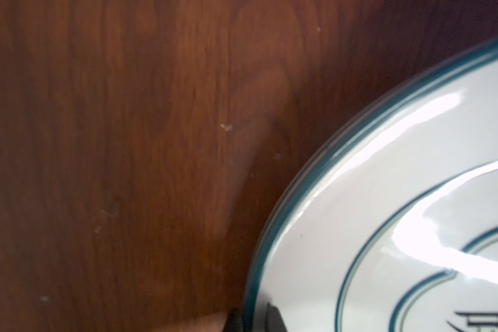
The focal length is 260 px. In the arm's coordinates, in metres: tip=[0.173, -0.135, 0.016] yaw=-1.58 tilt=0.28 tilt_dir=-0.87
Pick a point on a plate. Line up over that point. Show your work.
Plate: pixel (437, 266)
Where the gripper would land: (247, 301)
Error right in the image: about 0.064 m
Error up in the image: about 0.021 m
Image right, in the arm's axes = (cos(yaw), sin(yaw)) = (cos(-1.58), sin(-1.58)) = (-0.009, -1.000)
Image up, in the arm's axes = (-sin(yaw), cos(yaw)) = (1.000, -0.009)
Move = error right * image right + error up * image up = 0.064 * (-0.009, -1.000) + 0.021 * (1.000, -0.009) = (0.020, -0.064) m
New position = tip + move = (0.173, -0.135) + (0.020, -0.064) = (0.193, -0.199) m
Distance to move = sqrt(0.020^2 + (-0.064)^2) = 0.067 m
Lined up to begin with (within 0.02 m)? 0.067 >= 0.02, so no
